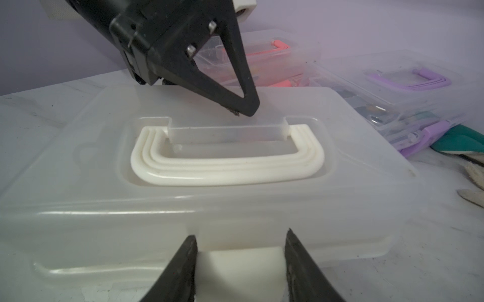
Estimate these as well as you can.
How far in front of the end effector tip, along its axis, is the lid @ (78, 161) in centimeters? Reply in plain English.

Still 2.6 centimetres.

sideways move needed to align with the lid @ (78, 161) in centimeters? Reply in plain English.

That's 10.0 centimetres left.

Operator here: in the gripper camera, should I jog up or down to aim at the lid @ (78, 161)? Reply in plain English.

The gripper should go up.

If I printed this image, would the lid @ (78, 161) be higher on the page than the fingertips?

Yes.

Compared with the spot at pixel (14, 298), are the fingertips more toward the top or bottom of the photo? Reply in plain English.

The fingertips are closer to the top edge than the spot at pixel (14, 298).

